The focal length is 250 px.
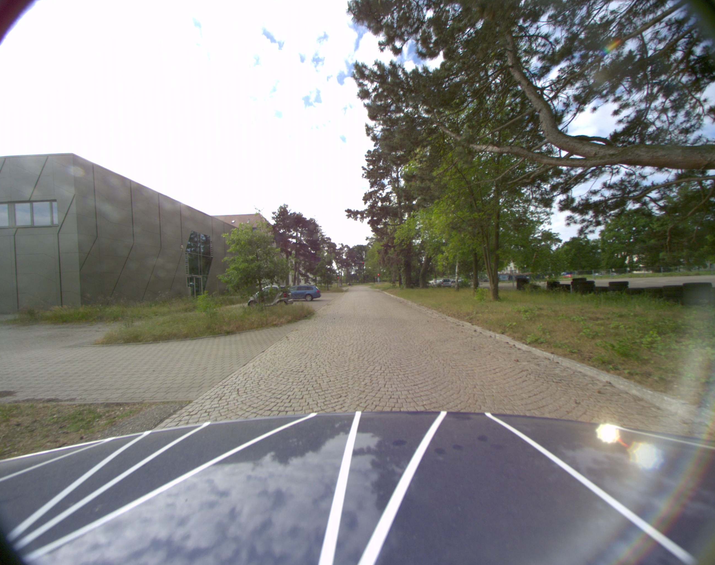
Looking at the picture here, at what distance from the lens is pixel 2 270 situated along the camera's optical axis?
16.1m

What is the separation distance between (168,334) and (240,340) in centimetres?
210

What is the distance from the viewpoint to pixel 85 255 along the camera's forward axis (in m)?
16.5

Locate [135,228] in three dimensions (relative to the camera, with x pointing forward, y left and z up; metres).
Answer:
(20.19, 17.58, 4.30)

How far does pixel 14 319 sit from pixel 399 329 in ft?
68.8

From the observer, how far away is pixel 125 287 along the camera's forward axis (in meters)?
19.1

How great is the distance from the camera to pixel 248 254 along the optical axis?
12.5 metres

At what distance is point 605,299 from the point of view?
1068cm

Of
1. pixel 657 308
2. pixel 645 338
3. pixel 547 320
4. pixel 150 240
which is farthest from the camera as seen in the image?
pixel 150 240

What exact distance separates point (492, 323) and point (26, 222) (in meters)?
28.1

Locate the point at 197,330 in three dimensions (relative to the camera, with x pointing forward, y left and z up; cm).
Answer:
(814, 514, -154)

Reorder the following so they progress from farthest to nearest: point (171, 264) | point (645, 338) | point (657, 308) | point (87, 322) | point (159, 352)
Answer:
point (171, 264) > point (87, 322) > point (657, 308) > point (159, 352) > point (645, 338)

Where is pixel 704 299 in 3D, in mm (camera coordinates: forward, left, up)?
(8497, -11825, -599)

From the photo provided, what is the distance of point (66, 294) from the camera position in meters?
16.0

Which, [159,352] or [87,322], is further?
[87,322]

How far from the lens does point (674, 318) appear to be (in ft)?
22.3

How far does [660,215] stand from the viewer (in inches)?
305

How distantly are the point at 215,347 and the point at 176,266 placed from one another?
73.4 ft

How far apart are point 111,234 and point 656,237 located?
29.0 m

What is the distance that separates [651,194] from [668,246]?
1.89 metres

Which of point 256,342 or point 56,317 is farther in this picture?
point 56,317

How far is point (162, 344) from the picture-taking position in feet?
24.3

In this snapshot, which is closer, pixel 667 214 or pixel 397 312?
pixel 667 214
